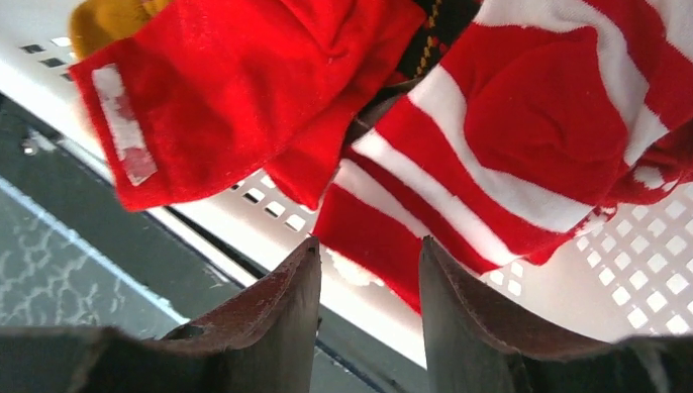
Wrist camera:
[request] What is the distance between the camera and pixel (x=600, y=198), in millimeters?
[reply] ~140 millimeters
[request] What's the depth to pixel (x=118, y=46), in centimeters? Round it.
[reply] ~18 centimeters
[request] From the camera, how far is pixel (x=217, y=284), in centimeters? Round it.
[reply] ~32 centimeters
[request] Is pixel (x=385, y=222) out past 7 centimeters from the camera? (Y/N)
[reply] Y
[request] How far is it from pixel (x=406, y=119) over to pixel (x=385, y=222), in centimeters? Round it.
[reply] ~4 centimeters
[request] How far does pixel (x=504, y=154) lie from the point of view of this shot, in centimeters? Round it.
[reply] ~14 centimeters
